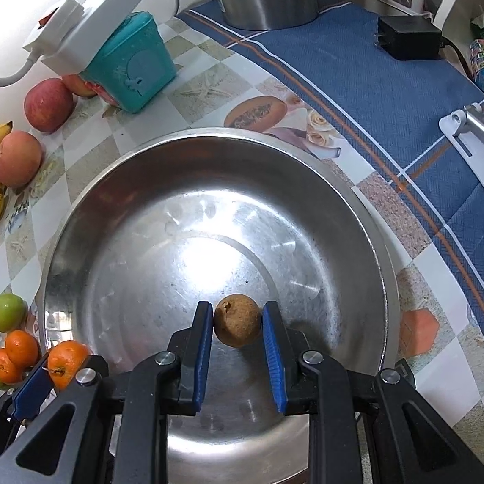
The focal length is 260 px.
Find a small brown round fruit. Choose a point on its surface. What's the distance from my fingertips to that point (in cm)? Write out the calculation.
Where the fingertips would meet: pixel (236, 314), depth ≈ 12.9 cm
Small brown round fruit: pixel (237, 321), depth ≈ 12.0 cm
Ahead = object depth − fingertip depth = 12.0 − 12.9 = -0.9 cm
Right of the fingertips ≈ 0.0 cm
Down from the fingertips ≈ 0.1 cm
Straight-line distance = √(ahead² + right² + down²) = √((-0.9)² + 0.0² + 0.1²) = 0.9 cm
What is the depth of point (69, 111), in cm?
26.4
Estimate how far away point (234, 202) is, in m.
0.171
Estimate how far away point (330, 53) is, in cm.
19.4
